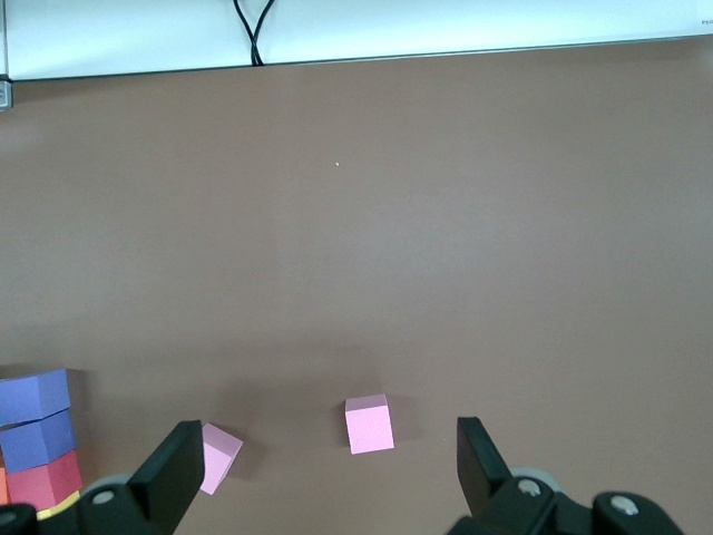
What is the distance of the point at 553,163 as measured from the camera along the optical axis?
664 mm

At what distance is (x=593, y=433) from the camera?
65.2 centimetres

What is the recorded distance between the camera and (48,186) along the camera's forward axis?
0.674 m

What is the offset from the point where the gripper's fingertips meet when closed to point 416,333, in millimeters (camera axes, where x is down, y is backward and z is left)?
(39, -496, -98)

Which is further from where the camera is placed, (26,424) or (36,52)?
(36,52)

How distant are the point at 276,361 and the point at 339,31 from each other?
20.56 inches

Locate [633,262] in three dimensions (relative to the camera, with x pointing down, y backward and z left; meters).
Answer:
(-0.010, -0.658, -0.422)

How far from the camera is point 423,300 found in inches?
26.03

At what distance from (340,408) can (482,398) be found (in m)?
0.218

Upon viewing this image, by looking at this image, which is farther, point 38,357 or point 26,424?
point 38,357

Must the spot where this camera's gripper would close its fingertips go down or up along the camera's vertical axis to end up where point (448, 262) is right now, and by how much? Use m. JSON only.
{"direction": "up", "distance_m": 0.070}

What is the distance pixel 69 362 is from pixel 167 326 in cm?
16.5

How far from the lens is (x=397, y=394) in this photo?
0.658 m

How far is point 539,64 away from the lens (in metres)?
0.669

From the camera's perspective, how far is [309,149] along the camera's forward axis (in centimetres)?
67.0

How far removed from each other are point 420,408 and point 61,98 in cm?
74.5

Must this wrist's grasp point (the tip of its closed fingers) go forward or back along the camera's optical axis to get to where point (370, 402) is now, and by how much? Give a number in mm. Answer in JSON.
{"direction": "forward", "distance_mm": 458}

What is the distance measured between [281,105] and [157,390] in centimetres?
48.3

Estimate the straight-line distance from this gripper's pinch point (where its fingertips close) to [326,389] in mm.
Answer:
512

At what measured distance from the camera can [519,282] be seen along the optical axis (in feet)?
2.166

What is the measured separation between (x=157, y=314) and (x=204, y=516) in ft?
1.045

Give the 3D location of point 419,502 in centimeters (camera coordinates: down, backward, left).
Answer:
(35.5, -65.3, -9.2)

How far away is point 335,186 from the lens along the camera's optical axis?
2.189 feet

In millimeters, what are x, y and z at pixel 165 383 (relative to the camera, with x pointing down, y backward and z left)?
(177, -663, 299)
